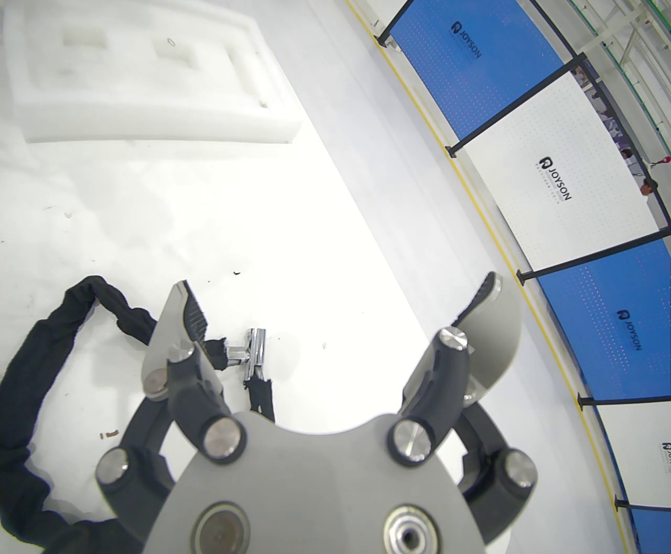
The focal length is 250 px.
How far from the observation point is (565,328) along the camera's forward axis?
2.276 meters

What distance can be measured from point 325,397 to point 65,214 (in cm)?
30.3

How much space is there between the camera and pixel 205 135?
0.977 feet

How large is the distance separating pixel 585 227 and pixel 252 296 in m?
2.853

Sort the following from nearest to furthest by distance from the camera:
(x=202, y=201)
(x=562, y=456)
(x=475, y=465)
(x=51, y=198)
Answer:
(x=475, y=465)
(x=51, y=198)
(x=202, y=201)
(x=562, y=456)

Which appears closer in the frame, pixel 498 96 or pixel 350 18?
pixel 498 96

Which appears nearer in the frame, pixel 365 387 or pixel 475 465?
pixel 475 465

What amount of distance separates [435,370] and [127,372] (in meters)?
0.231

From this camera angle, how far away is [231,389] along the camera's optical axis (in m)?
0.234

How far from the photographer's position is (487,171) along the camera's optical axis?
2344 millimetres

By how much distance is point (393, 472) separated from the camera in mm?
53

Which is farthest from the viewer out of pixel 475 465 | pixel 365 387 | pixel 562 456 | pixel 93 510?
pixel 562 456

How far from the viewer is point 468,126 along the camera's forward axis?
231.9 centimetres

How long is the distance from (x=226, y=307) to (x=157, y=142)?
0.195m

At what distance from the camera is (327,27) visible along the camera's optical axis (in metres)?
2.066

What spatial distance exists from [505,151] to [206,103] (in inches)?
108.89

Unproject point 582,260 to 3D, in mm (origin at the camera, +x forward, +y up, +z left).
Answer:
(2009, 49, -2268)

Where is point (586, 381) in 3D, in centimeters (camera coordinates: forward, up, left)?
(227.1, -115.3, -267.0)

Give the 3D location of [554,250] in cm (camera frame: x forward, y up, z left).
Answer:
(214.7, 14.2, -212.5)

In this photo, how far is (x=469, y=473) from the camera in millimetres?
71

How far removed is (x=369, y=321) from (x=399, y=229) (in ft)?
4.422

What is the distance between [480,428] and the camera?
0.250ft

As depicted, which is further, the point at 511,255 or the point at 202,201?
the point at 511,255
